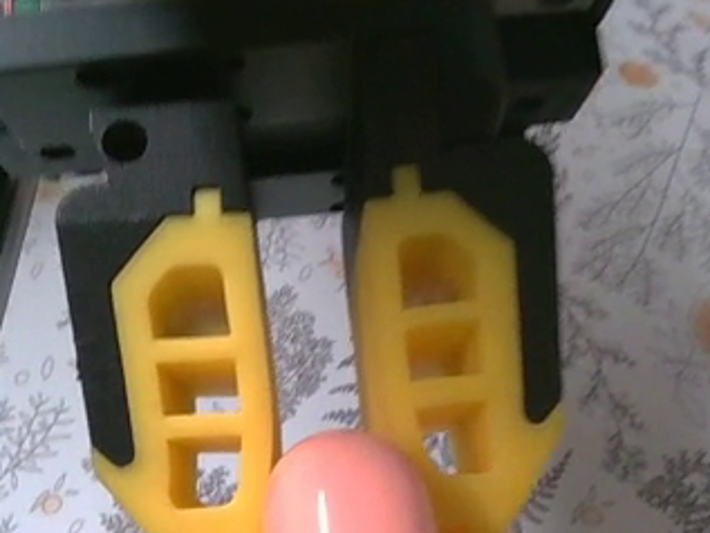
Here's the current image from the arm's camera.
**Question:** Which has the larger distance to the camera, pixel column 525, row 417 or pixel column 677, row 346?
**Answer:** Pixel column 677, row 346 is further away.

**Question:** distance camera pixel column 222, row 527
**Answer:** About 11.8 centimetres.

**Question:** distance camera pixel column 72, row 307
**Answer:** About 11.6 centimetres.

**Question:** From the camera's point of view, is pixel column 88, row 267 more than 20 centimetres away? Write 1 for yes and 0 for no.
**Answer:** 0

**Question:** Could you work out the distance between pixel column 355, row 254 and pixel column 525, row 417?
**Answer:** Somewhere around 3.3 centimetres.

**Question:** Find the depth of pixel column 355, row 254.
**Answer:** 12.2 centimetres.

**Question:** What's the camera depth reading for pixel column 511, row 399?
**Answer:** 12.1 centimetres.

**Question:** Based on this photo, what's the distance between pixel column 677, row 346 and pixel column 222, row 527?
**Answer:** Somewhere around 30.3 centimetres.

